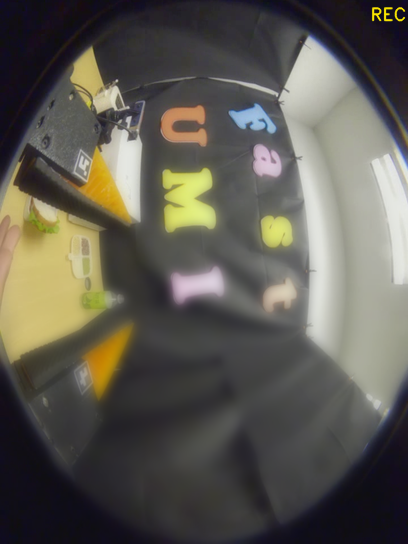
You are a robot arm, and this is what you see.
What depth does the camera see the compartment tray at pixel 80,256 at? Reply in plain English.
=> The scene depth at the compartment tray at pixel 80,256 is 526 millimeters.
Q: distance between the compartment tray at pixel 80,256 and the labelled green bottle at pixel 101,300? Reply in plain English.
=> The straight-line distance between the compartment tray at pixel 80,256 and the labelled green bottle at pixel 101,300 is 198 millimeters.
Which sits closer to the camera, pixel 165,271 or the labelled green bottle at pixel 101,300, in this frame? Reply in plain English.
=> The nearer to the camera, of pixel 165,271 and the labelled green bottle at pixel 101,300, is the labelled green bottle at pixel 101,300.
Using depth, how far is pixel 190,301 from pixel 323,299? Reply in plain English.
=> Measured point to point, pixel 190,301 and pixel 323,299 are 1284 millimeters apart.
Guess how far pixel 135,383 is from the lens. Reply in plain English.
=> From where the picture was taken, pixel 135,383 is about 707 millimeters away.
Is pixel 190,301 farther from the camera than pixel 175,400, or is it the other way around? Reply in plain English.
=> For pixel 190,301 versus pixel 175,400, the deeper object is pixel 190,301.
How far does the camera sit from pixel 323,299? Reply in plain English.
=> The range from the camera to pixel 323,299 is 1229 millimeters.
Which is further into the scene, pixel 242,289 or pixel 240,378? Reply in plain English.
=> Between pixel 240,378 and pixel 242,289, the one that lies farther from the camera is pixel 242,289.
